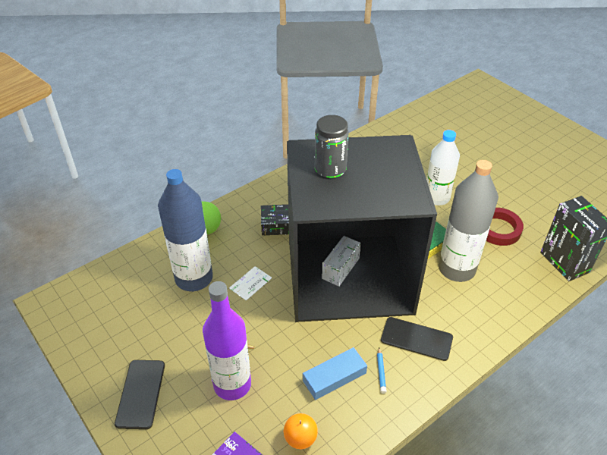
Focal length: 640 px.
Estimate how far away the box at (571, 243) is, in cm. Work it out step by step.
Actual span: about 17.2 cm
Edge pixels: (558, 270), (591, 205)
Apparent span = sqrt((591 - 558)^2 + (270 - 205)^2) = 73 px
Depth = focal length * actual span / apparent span = 640 * 17.2 / 73 = 150.8 cm
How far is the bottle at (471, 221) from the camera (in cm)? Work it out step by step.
Actual span: about 8.4 cm
Edge pixels: (450, 215), (489, 226)
Apparent span = sqrt((489 - 450)^2 + (226 - 215)^2) = 41 px
Depth = focal length * actual span / apparent span = 640 * 8.4 / 41 = 131.1 cm
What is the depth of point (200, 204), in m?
1.292
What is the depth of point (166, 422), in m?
1.210
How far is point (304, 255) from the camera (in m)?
1.497
